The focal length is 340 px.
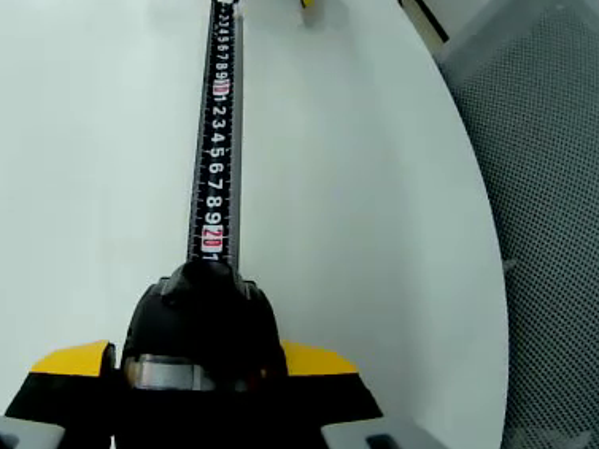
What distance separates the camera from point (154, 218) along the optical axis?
15.9 cm

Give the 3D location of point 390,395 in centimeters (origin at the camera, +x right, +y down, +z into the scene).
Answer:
(5.4, 9.1, 15.9)

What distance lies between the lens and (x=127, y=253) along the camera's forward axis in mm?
148

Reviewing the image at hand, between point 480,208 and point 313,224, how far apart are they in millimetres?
138

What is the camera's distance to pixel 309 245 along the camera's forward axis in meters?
0.177

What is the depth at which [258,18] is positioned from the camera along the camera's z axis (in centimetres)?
24.3

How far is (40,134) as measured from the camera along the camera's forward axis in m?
0.155

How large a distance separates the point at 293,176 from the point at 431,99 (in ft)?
0.515

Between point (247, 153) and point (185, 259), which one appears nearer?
point (185, 259)

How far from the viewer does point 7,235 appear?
0.129 m

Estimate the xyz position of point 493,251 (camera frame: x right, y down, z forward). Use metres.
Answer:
(0.144, 0.022, 0.215)

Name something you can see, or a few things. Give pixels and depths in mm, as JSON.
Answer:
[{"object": "case", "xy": [194, 386], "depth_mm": 69}]

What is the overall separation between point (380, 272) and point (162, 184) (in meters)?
0.129

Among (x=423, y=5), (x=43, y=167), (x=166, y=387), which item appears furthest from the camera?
(x=423, y=5)

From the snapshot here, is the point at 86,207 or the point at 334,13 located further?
the point at 334,13

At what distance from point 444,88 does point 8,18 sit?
0.426 metres

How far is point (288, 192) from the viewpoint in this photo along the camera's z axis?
0.608 ft

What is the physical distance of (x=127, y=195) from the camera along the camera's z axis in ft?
0.520
